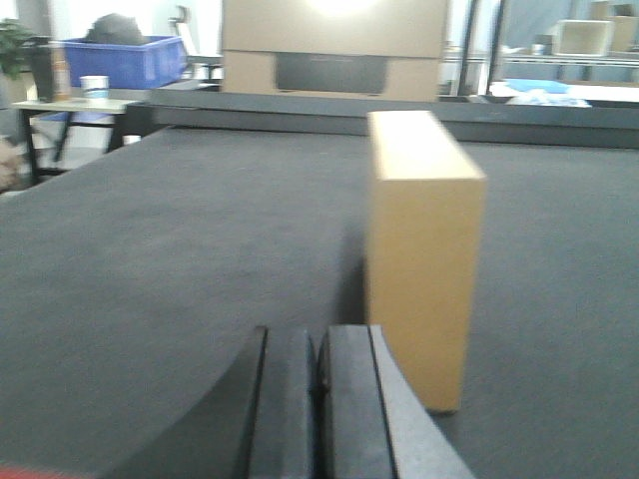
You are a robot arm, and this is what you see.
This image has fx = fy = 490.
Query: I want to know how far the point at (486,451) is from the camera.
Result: ~276 millimetres
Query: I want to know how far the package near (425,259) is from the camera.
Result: ~267 millimetres
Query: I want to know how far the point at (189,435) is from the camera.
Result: ~80 millimetres
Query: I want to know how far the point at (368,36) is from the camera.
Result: ~984 millimetres
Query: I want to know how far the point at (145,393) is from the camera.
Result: ~312 millimetres
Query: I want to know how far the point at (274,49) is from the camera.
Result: ~1011 millimetres
